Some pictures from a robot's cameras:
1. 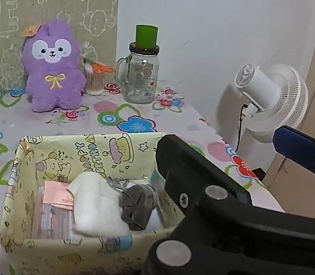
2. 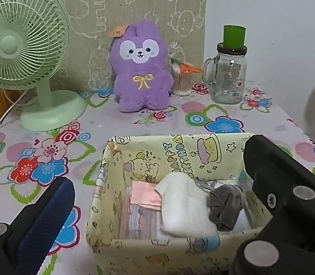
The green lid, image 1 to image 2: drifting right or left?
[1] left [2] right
[2]
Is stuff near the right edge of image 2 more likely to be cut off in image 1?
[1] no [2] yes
[1]
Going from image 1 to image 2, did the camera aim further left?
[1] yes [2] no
[1]
